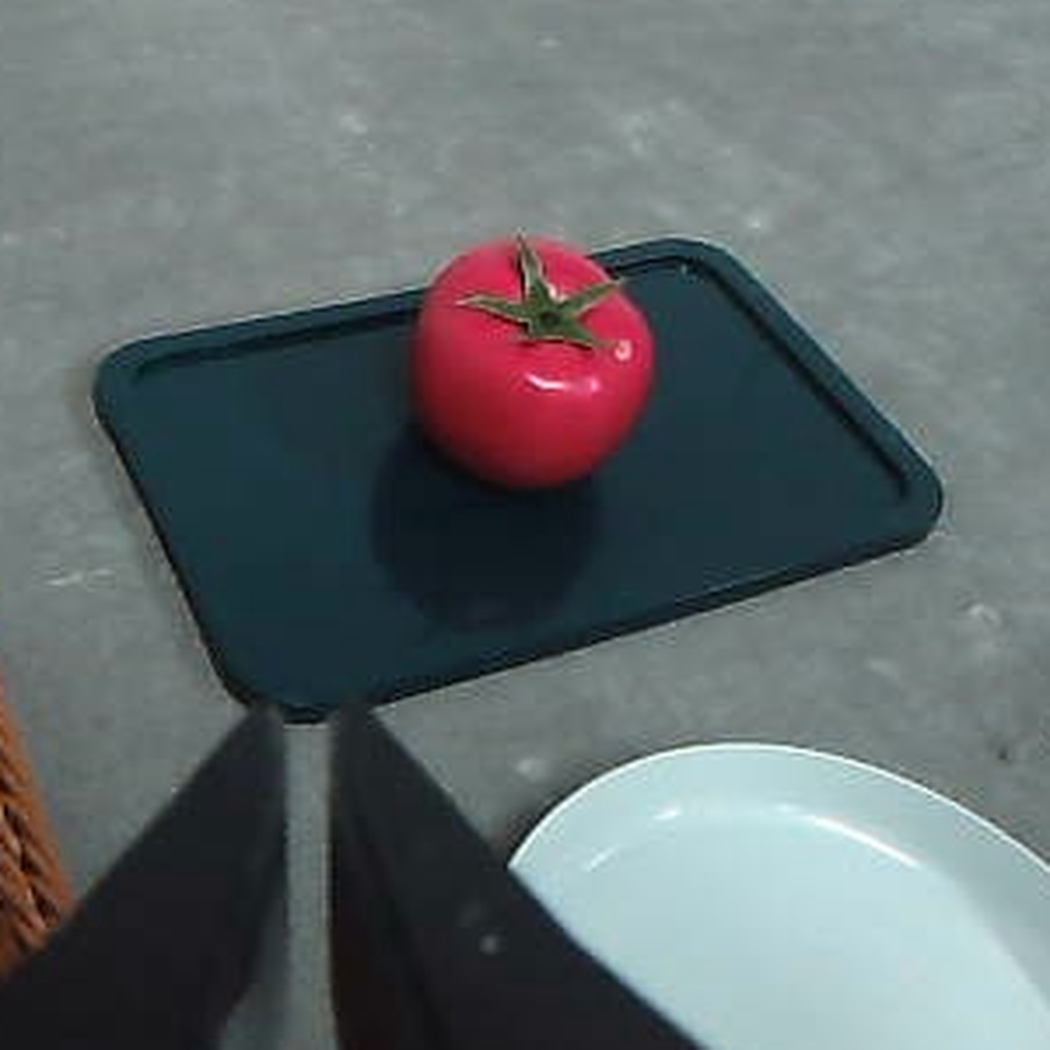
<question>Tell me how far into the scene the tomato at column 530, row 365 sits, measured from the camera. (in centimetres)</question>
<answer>49.7 centimeters</answer>
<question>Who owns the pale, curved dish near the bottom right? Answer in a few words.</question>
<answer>Can't tell from the photo.</answer>
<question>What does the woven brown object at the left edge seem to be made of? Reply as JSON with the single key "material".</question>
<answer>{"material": "wicker"}</answer>
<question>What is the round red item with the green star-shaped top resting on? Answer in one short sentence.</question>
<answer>It is resting on a dark rectangular tray.</answer>
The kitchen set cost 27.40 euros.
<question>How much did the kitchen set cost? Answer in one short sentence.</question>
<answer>The kitchen set cost 27.40 euros.</answer>
